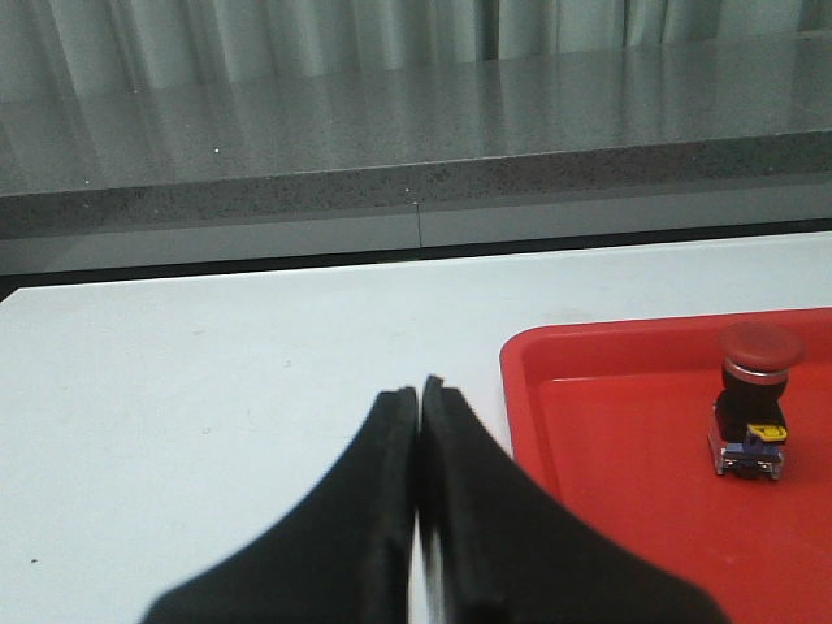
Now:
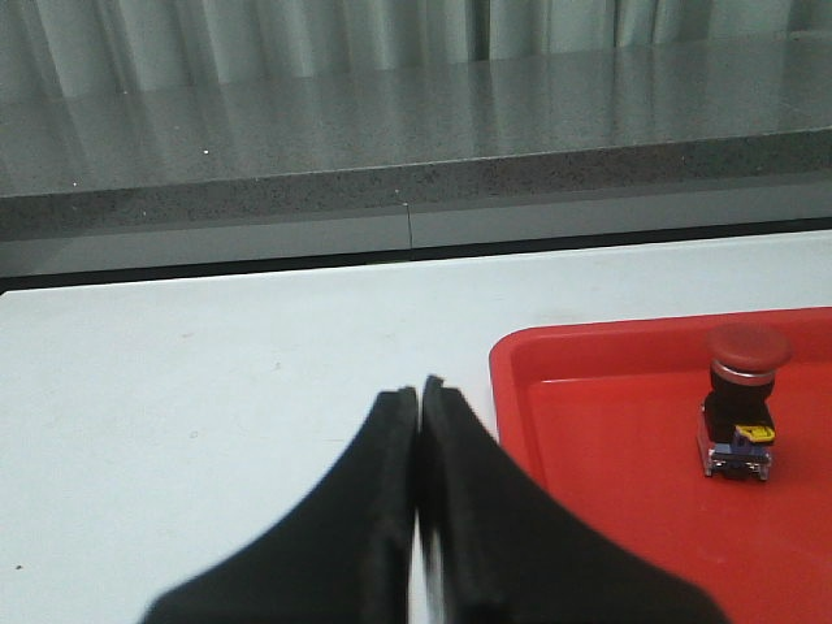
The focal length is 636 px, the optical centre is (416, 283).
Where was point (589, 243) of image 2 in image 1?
[599, 243]
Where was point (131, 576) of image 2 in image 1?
[145, 570]
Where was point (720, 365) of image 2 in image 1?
[733, 365]
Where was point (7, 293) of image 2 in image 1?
[18, 290]
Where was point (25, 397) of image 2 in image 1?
[38, 392]
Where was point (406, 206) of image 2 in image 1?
[416, 205]
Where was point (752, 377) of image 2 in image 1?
[764, 376]
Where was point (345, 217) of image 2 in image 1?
[354, 216]
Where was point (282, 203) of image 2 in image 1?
[293, 201]
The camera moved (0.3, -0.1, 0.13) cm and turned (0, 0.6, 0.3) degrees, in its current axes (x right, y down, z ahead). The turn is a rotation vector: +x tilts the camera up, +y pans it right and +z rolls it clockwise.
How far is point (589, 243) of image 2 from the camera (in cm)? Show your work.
Match in image 1: (599, 243)
Lens distortion: small
Corrected for the turn = (599, 243) rotated by (0, -0.6, -0.3) degrees = (592, 242)
Shift in x = 592 − 589 = 3 px, too small to triangulate
Estimated depth ≈ 62.2 cm
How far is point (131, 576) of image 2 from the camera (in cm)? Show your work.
Match in image 1: (145, 570)
Lens distortion: small
Corrected for the turn = (145, 570) rotated by (0, -0.6, -0.3) degrees = (139, 573)
Shift in x = 139 − 131 = 8 px, too small to triangulate
Estimated depth ≈ 32.0 cm
